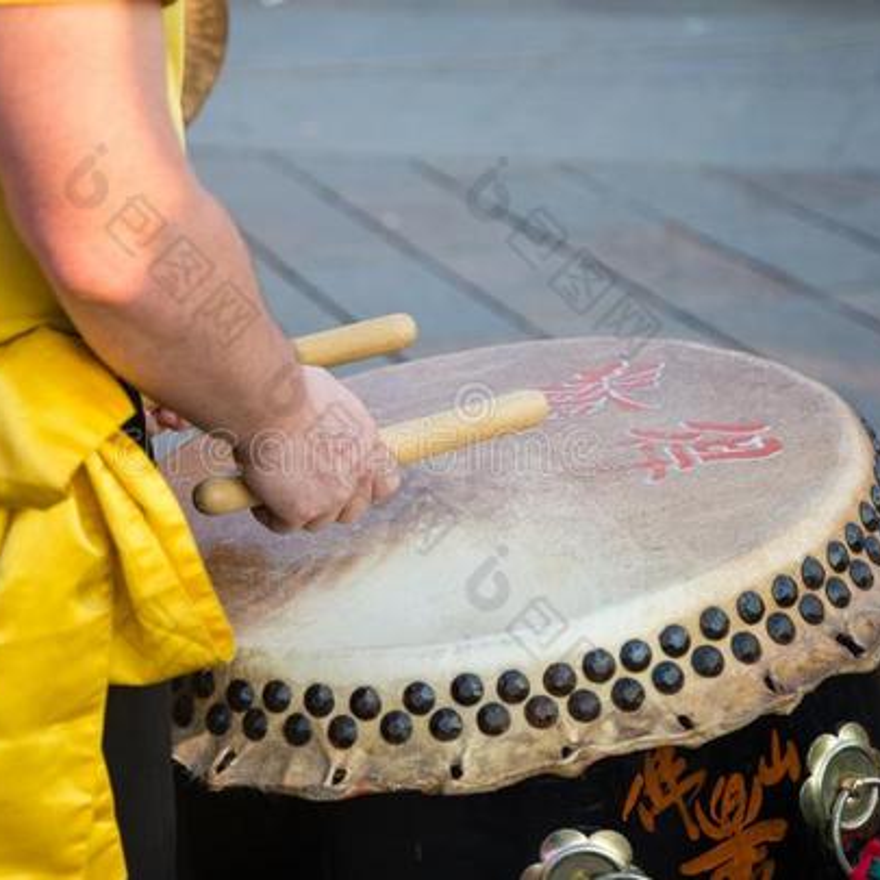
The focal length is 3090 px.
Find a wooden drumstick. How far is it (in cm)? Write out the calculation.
Location: (407, 444)
Opposite edges: (194, 505), (546, 405)
Size in pixels = √((546 - 194)² + (505 - 405)²) = 366 px
Real size ≈ 30.7 cm
Distance = focal length · real size / size in pixels = 3090 · 30.7 / 366 = 259.2 cm
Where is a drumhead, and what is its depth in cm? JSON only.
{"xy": [563, 574], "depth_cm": 255.9}
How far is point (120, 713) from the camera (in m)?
2.386
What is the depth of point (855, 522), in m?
2.631
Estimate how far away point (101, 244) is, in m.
2.191
